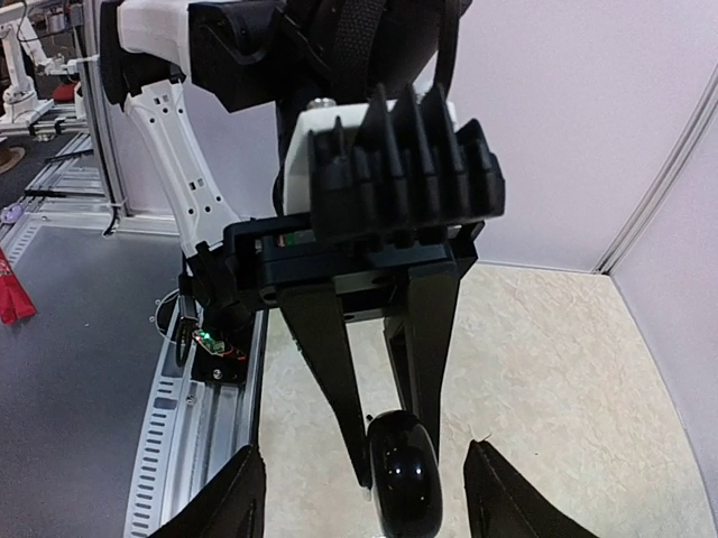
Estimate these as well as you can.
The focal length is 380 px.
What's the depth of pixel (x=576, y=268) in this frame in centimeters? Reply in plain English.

About 78.3 centimetres.

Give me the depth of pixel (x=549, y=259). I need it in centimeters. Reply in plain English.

I'd say 75.3 centimetres.

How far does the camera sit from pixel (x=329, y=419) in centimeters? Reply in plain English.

About 42.7 centimetres from the camera.

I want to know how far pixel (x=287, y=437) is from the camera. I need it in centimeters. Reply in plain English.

Roughly 40.2 centimetres.

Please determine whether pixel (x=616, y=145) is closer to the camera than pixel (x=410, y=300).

no

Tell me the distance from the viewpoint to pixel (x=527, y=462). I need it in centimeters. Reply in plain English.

Somewhere near 41.9 centimetres.

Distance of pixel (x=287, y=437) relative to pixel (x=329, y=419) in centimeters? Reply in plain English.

My estimate is 5.4 centimetres.

